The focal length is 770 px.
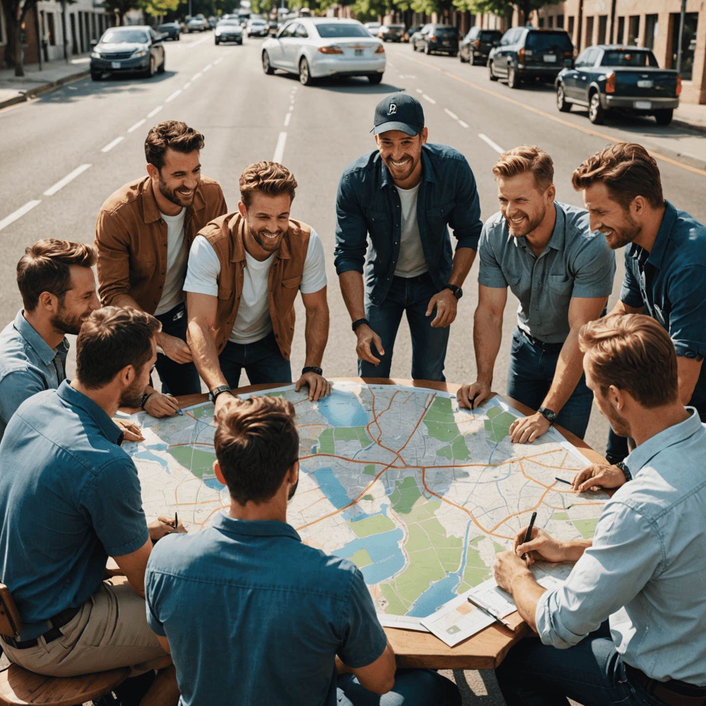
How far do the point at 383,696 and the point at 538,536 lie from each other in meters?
0.82

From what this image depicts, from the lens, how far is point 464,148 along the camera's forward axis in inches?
648

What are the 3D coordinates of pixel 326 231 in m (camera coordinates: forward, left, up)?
(10.81, 0.37, 1.71)

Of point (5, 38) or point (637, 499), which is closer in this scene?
point (637, 499)

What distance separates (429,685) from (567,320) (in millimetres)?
2429

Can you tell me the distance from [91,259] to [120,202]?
40.6 inches

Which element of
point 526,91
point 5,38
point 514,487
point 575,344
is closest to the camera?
point 514,487

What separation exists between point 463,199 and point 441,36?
4345 centimetres

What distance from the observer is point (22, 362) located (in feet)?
10.6

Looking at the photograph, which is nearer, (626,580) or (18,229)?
(626,580)

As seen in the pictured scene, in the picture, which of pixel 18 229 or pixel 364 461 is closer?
pixel 364 461

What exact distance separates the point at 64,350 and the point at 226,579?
2.08m

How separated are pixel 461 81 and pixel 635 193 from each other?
2872cm

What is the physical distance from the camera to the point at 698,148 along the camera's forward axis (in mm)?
17517

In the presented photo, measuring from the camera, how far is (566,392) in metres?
3.95

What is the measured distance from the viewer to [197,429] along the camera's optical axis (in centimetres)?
391

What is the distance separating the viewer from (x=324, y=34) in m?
24.9

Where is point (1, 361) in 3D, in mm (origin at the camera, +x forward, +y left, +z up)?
(3236, 1479, -37)

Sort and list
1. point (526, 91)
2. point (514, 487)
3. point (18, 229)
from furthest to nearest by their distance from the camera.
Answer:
point (526, 91) > point (18, 229) > point (514, 487)

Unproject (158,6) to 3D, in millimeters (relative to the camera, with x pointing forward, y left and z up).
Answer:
(59965, 15203, 27015)

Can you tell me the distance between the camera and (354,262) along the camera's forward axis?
5.07 m

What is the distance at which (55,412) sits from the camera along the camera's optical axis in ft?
8.97

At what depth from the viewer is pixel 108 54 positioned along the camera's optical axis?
1152 inches
